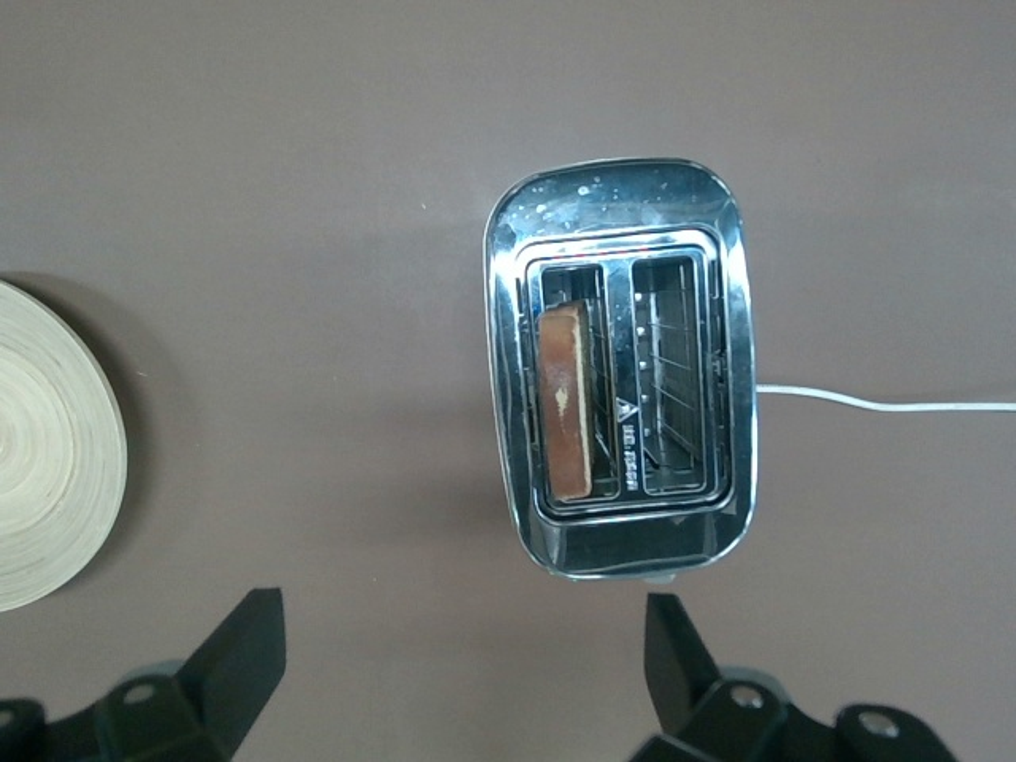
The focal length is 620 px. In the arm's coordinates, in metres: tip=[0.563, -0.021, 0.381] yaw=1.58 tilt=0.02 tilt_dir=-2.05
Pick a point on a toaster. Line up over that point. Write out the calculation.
Toaster: pixel (621, 548)
Where the gripper would land: (497, 445)
Error right in the image ≈ 0.075 m
Error up in the image ≈ -0.065 m
Image right, in the arm's axes = (cos(yaw), sin(yaw)) = (cos(1.58), sin(1.58)) = (-0.009, 1.000)
Image up, in the arm's axes = (-sin(yaw), cos(yaw)) = (-1.000, -0.009)
Move = error right · image right + error up · image up = 0.075 · (-0.009, 1.000) + (-0.065) · (-1.000, -0.009) = (0.064, 0.076) m
Target = tip + move = (0.563, -0.021) + (0.064, 0.076) = (0.627, 0.055) m
Length of the move = √(0.064² + 0.076²) = 0.099 m
Lined up before the move (within 0.02 m)? 0.099 ≥ 0.02, so no
